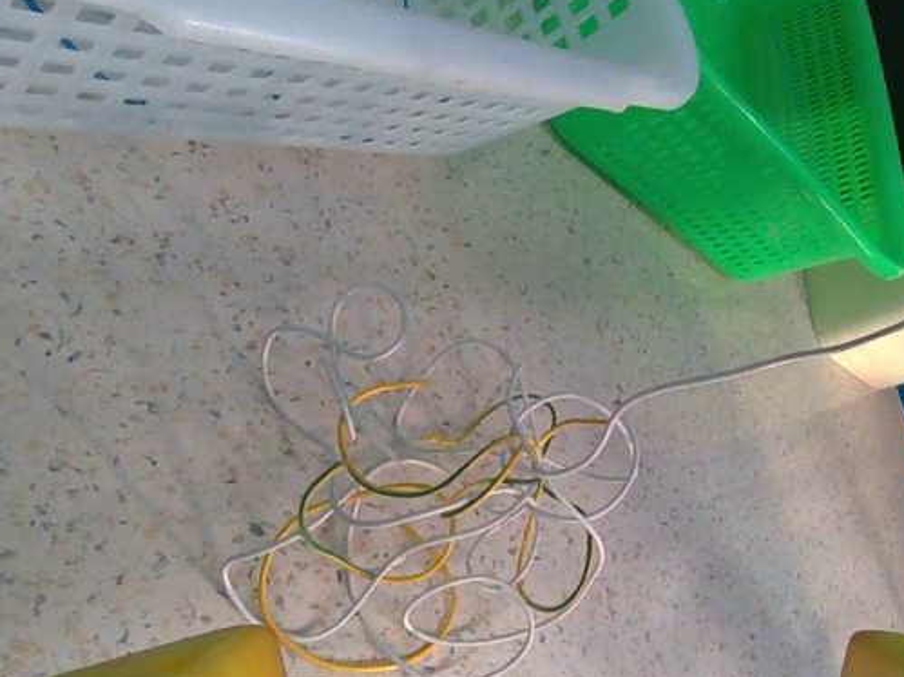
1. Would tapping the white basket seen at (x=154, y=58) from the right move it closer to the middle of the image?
No.
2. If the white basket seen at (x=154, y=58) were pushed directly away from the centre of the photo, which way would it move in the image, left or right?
Left.
